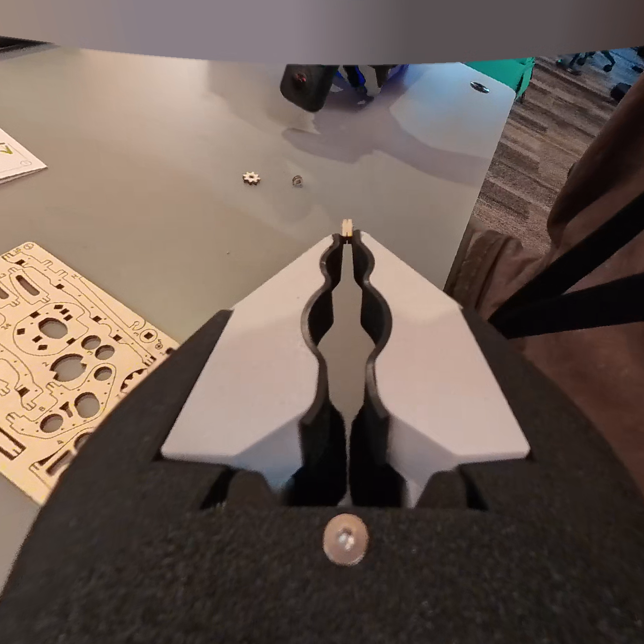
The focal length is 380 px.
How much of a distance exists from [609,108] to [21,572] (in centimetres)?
387.2

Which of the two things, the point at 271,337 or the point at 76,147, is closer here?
the point at 271,337

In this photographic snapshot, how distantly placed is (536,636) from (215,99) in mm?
460

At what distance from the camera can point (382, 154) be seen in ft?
1.33

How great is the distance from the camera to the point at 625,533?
2.16 inches

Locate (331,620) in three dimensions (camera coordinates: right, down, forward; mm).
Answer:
(2, 33, 48)

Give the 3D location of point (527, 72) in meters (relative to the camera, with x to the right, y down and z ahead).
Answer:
(1.237, -1.506, 2.005)

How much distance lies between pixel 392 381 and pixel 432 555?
0.106 feet

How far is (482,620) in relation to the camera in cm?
4.6

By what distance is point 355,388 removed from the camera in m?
0.25

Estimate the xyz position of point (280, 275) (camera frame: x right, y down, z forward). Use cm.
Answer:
(-1.2, -1.5, 10.9)

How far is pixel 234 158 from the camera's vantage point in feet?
1.13

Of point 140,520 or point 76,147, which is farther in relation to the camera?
point 76,147

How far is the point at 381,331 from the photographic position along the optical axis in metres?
0.10

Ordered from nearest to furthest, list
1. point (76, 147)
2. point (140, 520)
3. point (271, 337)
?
point (140, 520) → point (271, 337) → point (76, 147)

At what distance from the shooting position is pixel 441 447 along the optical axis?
6.7cm

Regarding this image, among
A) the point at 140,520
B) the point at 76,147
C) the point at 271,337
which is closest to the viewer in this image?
the point at 140,520

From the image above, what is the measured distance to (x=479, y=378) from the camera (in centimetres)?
7.7

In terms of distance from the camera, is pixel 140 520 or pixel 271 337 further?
pixel 271 337

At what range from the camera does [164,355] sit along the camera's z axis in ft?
0.76

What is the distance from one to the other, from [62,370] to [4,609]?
0.630 feet

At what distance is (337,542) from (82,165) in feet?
1.13
